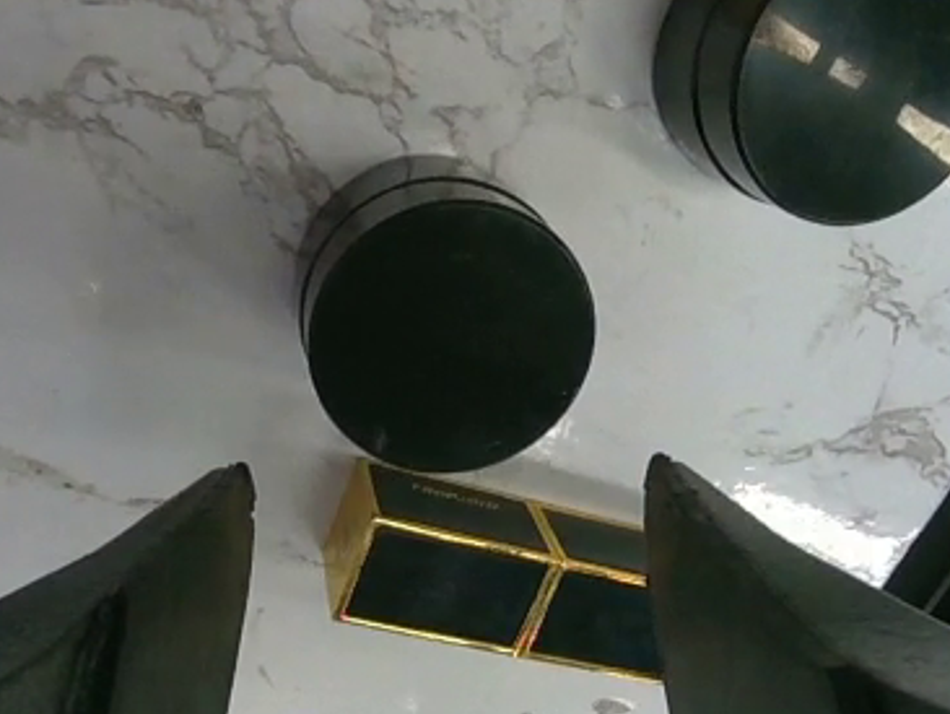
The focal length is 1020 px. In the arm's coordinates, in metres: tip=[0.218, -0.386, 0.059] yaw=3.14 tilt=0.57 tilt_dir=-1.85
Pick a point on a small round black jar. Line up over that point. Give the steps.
Small round black jar: pixel (447, 310)
Going straight down, the gripper lands at: (433, 450)
Error right in the picture ≈ 0.002 m
Error up in the picture ≈ 0.023 m
Picture right, in the arm's axes = (cos(yaw), sin(yaw)) = (cos(3.14), sin(3.14)) = (-1.000, 0.002)
Picture up, in the arm's axes = (-sin(yaw), cos(yaw)) = (-0.002, -1.000)
Move = error right × picture right + error up × picture up = 0.002 × (-1.000, 0.002) + 0.023 × (-0.002, -1.000) = (-0.002, -0.023) m
Target = tip + move = (0.218, -0.386) + (-0.002, -0.023) = (0.216, -0.409) m
Length of the move = √((-0.002)² + (-0.023)²) = 0.023 m
Already lined up (within 0.02 m)? 0.023 ≥ 0.02, so no
